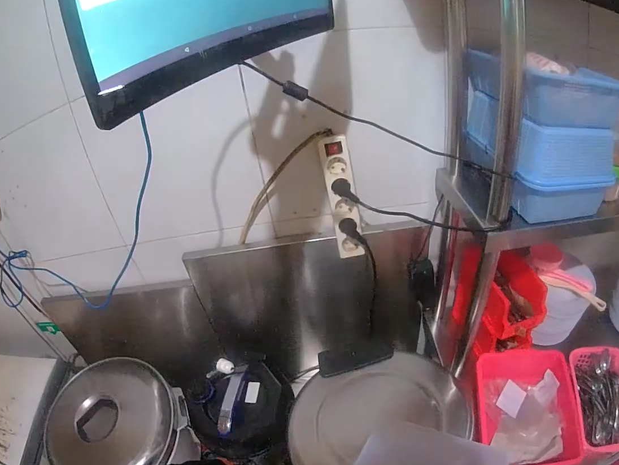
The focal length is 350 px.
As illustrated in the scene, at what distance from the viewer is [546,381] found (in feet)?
2.190

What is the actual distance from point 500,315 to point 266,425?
0.622 meters

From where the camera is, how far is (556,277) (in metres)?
0.736

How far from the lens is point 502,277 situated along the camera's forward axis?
33.61 inches

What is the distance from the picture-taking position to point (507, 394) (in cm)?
67.1

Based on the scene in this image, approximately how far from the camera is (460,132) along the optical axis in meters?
0.630

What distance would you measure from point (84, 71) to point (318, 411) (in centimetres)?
66.0

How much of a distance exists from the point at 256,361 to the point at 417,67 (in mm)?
818

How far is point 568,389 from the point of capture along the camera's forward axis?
561 mm

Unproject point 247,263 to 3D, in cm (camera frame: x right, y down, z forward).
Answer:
(-20.0, 9.7, 110.3)

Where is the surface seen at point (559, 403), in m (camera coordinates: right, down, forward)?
(0.595, 0.398, 0.589)

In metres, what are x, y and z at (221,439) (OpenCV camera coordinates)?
(-0.228, 0.519, 0.743)

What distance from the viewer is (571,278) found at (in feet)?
2.295

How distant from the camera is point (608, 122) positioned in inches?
15.53

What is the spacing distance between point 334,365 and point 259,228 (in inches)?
14.17

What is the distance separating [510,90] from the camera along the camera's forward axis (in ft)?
1.306
